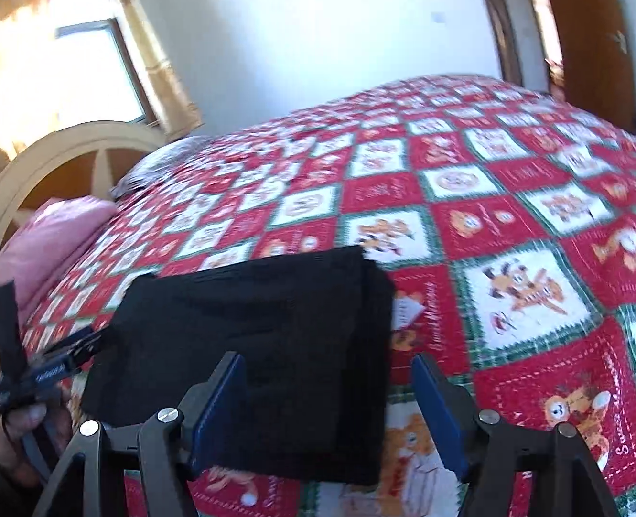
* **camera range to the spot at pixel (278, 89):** 2128 mm
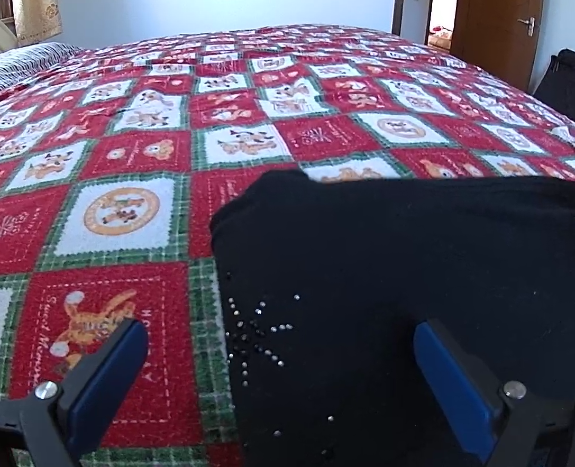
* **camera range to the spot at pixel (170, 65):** 520 mm
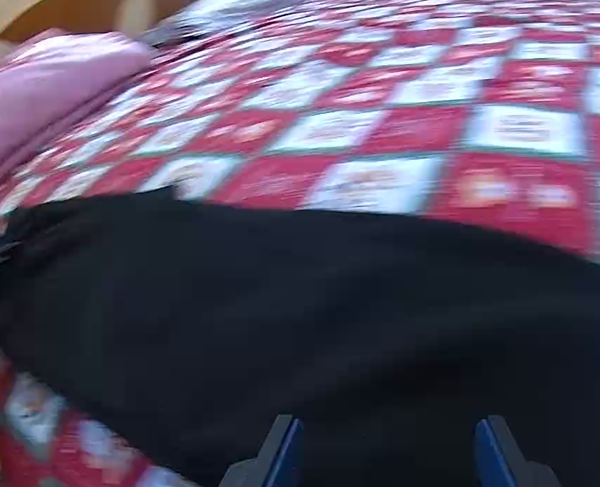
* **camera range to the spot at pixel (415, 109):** 373 mm
